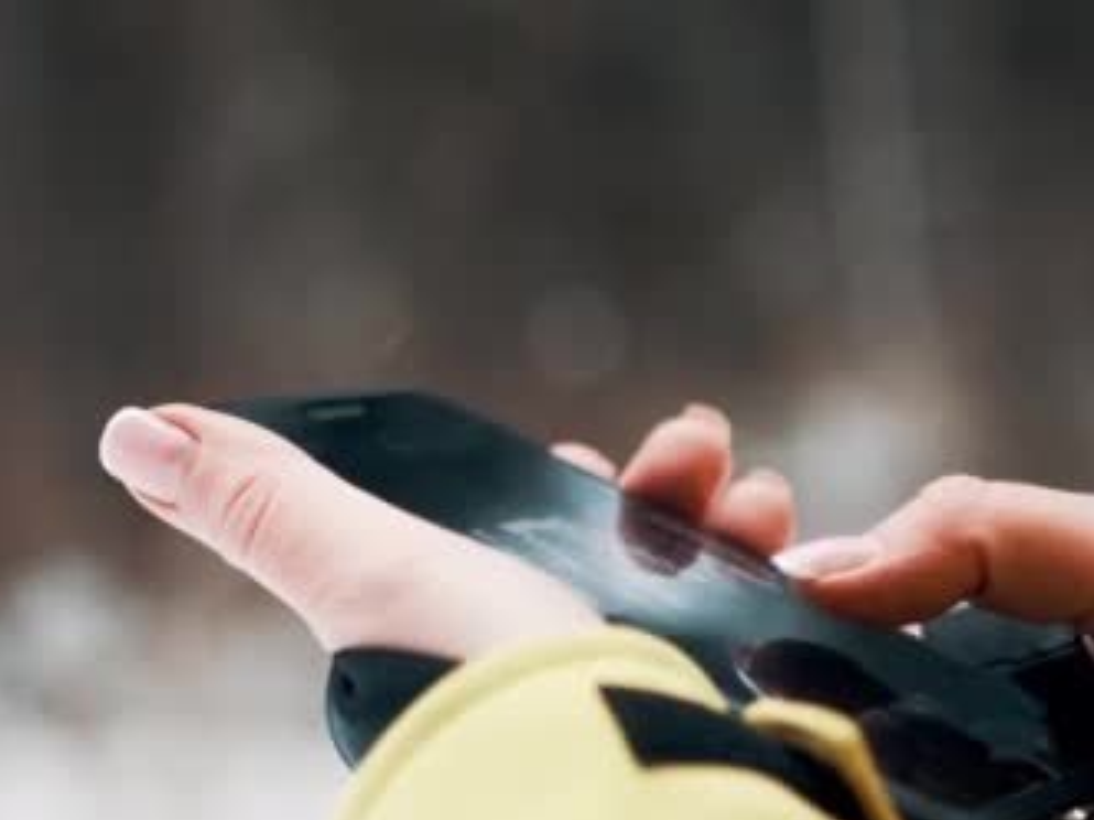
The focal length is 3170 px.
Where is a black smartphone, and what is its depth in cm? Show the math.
Pixel: (715, 613)
Edges: (246, 401), (1079, 805)
Size in the image = √((1079 − 246)² + (805 − 401)²) = 926 px
Physical size ≈ 13.2 cm
Distance = focal length × physical size / size in the image = 3170 × 13.2 / 926 = 45.2 cm
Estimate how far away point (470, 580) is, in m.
0.401
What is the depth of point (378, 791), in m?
0.369
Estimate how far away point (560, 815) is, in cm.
35.5
